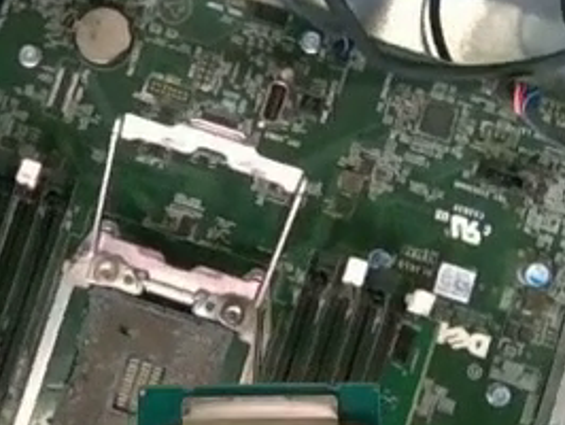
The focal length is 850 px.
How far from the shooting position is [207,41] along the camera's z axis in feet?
0.98

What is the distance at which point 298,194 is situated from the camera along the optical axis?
299mm

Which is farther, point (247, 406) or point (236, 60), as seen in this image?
point (236, 60)

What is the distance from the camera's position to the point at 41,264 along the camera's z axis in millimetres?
290

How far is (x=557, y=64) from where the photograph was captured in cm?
29.5

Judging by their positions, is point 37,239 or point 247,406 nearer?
point 247,406

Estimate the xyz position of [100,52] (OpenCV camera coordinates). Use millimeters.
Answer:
(-64, -57, 291)

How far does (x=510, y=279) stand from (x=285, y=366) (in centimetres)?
8.5

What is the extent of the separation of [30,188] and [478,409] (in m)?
0.17

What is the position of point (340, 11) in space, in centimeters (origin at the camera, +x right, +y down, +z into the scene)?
(1.8, -6.3, 26.4)

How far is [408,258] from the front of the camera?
0.30 m

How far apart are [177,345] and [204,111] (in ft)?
0.27

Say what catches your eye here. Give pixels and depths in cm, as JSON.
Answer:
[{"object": "cpu cover", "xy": [207, 145], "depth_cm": 29.8}, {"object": "motherboard", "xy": [493, 230], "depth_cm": 30.6}]

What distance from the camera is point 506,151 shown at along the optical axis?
1.008 feet

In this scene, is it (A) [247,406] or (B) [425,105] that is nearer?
(A) [247,406]

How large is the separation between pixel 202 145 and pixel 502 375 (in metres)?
0.13

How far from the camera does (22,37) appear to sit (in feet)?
0.97

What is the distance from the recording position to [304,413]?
164 mm
